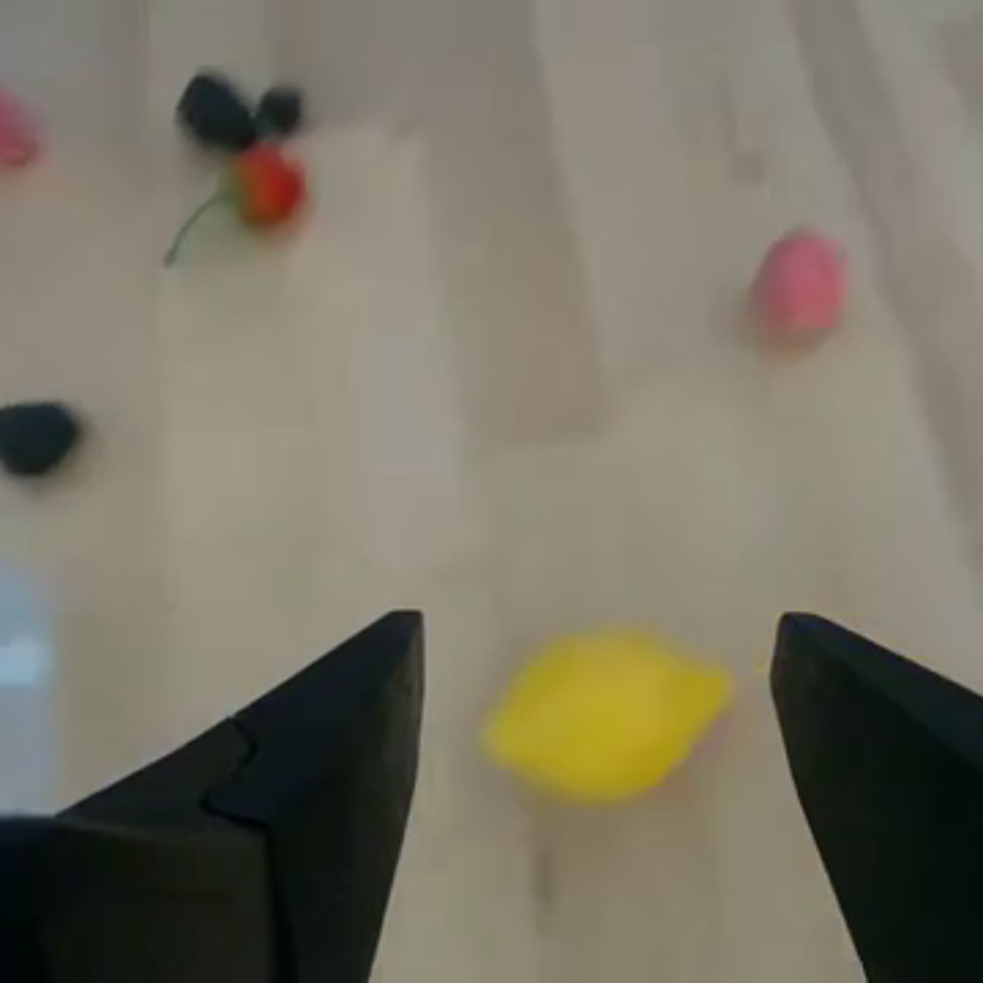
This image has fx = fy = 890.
Input: Give the end-effector-frame move to the lemon, all three parts. In inches, please. Number only. Positive means left and up and forward.
Output: -0.6, -2.6, 3.4
